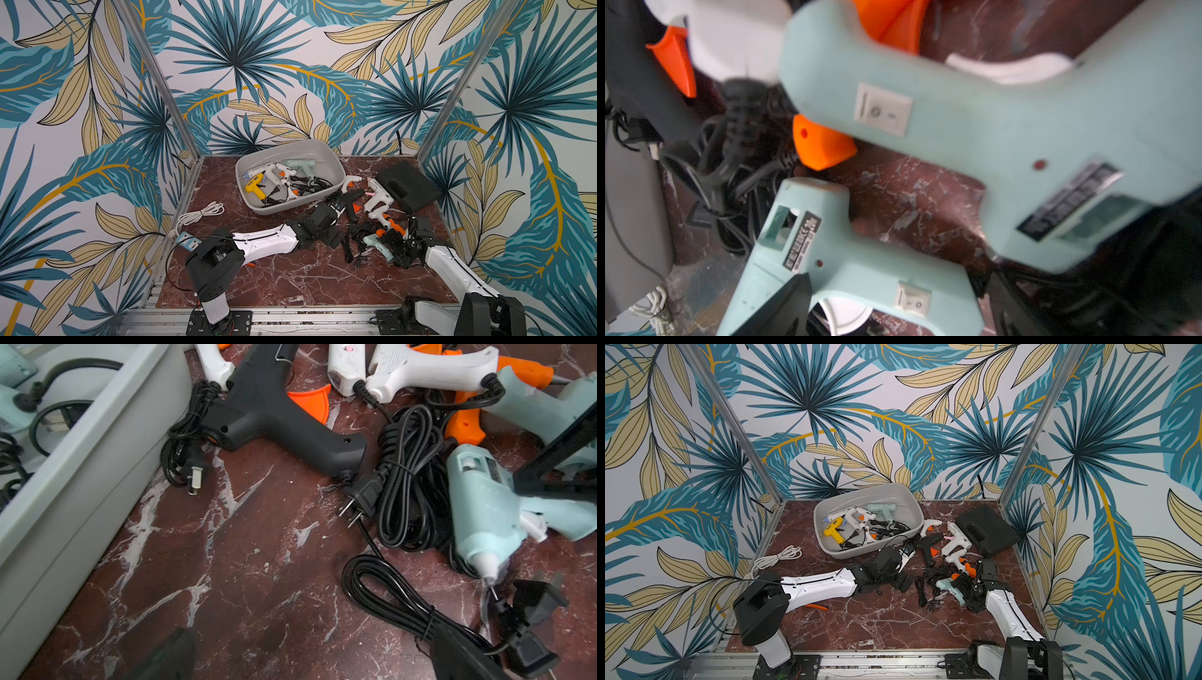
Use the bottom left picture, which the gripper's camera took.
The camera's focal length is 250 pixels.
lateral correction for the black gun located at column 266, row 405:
left
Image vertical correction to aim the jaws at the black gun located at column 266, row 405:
up
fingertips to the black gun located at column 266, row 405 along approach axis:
161 mm
